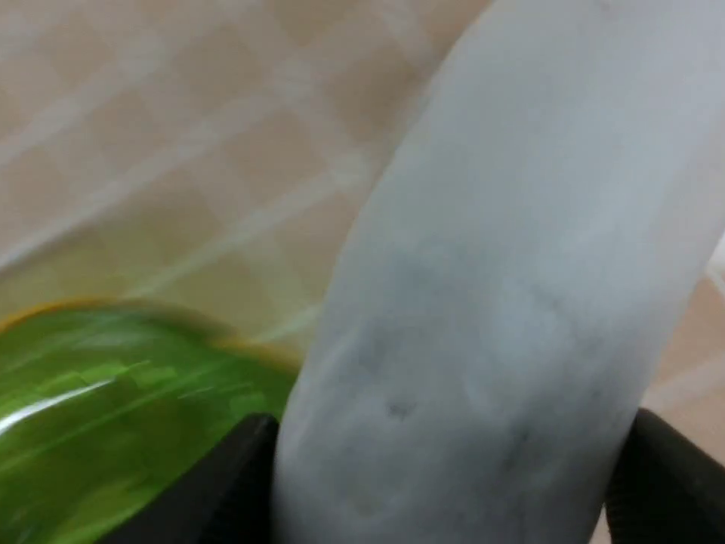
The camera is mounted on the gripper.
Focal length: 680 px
distance camera to the radish @ (x=513, y=301): 0.082 m
the surface at (x=73, y=474) depth: 0.226 m
farther item, the surface at (x=208, y=187) vs the surface at (x=437, y=379): the surface at (x=208, y=187)
the surface at (x=385, y=339) distance from lens: 0.086 m
